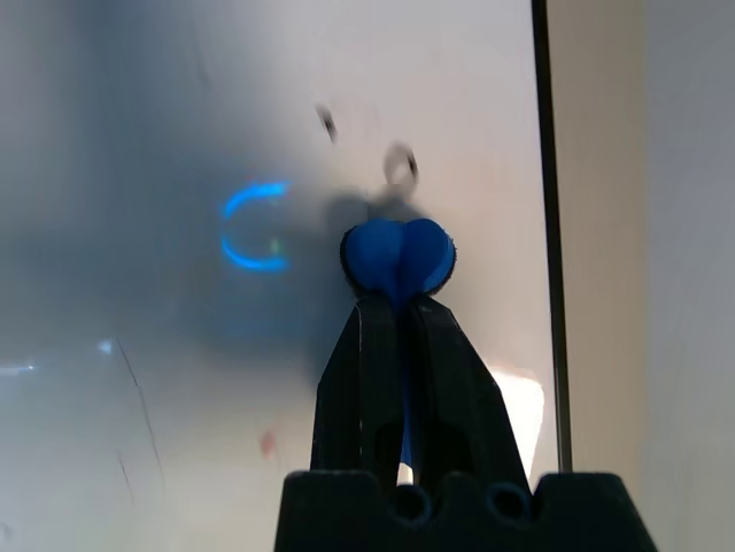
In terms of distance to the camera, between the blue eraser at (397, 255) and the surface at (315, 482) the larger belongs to the blue eraser at (397, 255).
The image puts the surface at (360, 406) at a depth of 8 cm.
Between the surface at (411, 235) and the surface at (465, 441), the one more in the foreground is the surface at (465, 441).
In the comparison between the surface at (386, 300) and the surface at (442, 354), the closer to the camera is the surface at (442, 354).
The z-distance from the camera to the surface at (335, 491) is 6 cm.
